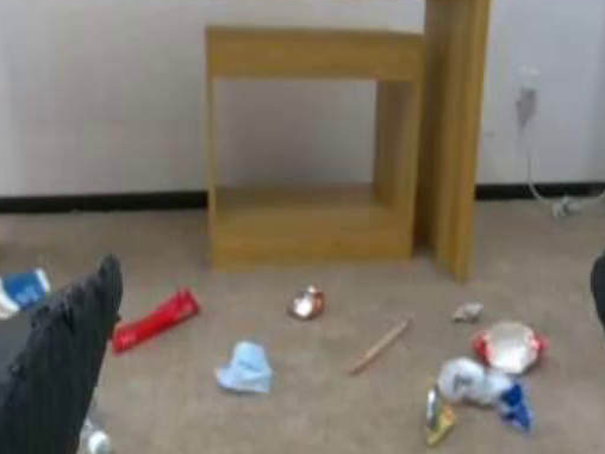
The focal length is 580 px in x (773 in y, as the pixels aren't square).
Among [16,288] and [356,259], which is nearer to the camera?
[16,288]

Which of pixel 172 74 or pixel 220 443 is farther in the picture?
pixel 172 74

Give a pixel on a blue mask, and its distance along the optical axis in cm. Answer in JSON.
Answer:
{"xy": [245, 368], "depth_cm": 107.5}

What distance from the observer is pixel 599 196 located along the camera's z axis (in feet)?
7.360

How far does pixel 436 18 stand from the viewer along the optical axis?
1.665 metres

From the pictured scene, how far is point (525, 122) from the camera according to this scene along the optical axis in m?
2.184

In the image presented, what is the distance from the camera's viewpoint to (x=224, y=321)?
1330mm

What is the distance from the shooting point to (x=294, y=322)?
1.325 m

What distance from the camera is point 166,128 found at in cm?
197.8

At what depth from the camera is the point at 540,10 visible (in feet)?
6.930

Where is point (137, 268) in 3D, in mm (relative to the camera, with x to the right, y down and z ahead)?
(-457, 88, 1577)

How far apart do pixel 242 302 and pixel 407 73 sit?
65.1cm

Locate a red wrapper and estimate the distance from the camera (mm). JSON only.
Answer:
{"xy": [155, 319], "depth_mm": 1254}

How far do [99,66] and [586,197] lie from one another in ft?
6.165

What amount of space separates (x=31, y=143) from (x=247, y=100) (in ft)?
2.382

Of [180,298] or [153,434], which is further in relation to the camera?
[180,298]

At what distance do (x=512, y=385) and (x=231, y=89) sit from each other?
128.2 cm

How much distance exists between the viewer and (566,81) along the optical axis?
217.4cm

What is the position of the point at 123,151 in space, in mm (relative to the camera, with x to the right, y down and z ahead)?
(-614, -191, 1971)
